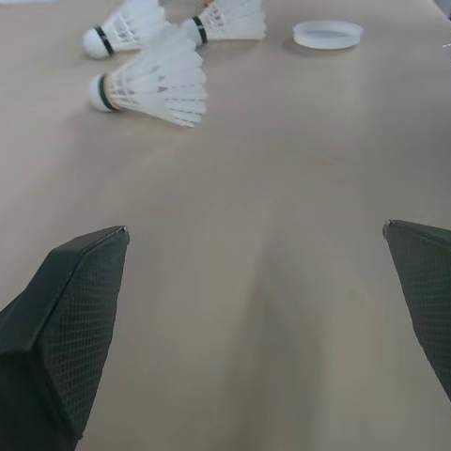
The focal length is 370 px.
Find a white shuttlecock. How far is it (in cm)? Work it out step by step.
Location: (161, 82)
Endpoints: (133, 58), (178, 124)
Apparent span = sqrt((178 - 133)^2 + (124 - 58)^2) = 80 px
Actual span ≈ 4.9 cm
Depth = focal length * actual span / apparent span = 370 * 4.9 / 80 = 22.7 cm
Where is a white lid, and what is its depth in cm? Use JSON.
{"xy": [323, 35], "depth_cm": 36.5}
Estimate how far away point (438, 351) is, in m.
0.08
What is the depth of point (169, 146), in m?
0.23
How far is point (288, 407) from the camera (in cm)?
11.1
